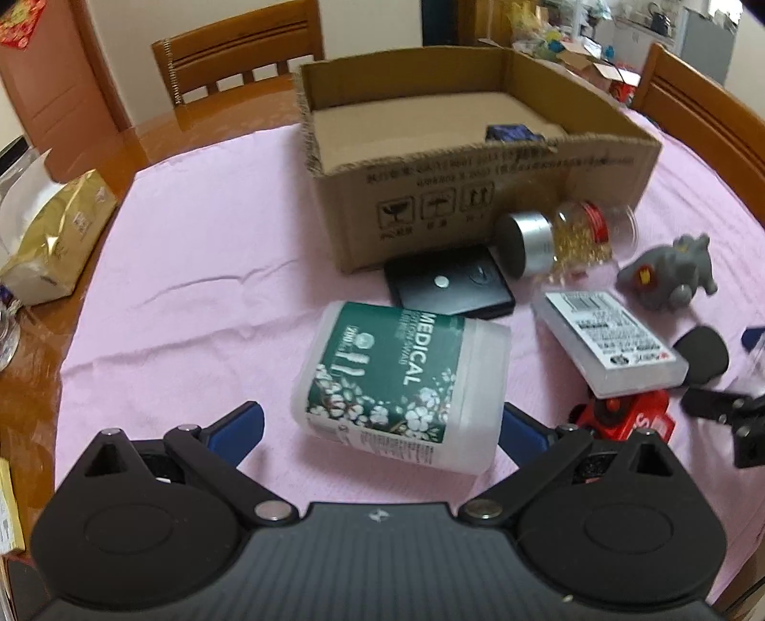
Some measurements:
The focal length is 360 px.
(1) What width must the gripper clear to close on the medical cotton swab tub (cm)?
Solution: 8.0
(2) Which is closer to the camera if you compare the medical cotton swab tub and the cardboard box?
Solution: medical cotton swab tub
